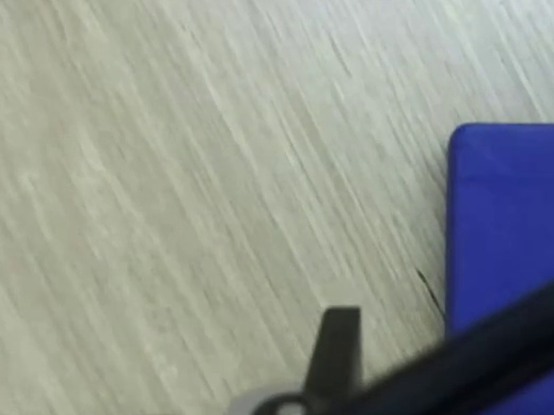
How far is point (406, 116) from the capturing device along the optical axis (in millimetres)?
226

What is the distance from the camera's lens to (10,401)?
0.255 meters

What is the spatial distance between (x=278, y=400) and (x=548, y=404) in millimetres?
106

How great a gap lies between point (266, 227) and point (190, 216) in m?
0.023

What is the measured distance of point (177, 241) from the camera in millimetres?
242

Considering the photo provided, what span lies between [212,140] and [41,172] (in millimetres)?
52

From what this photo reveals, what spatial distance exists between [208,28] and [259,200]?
51 mm

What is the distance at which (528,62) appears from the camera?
217 mm

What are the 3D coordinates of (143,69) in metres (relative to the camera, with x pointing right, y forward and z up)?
(-0.037, 0.241, 0.040)

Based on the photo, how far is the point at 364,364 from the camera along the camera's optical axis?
232 millimetres

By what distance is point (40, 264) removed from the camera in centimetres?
25.0

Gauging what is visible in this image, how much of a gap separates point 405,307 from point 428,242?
0.068ft

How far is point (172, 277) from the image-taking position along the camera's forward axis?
9.55 inches

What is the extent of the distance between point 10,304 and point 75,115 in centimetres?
6.0

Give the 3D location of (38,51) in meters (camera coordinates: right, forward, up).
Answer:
(-0.067, 0.247, 0.045)

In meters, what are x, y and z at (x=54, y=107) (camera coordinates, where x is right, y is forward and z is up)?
(-0.063, 0.247, 0.029)

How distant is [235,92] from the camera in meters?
0.236

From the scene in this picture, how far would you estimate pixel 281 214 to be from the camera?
0.770 ft
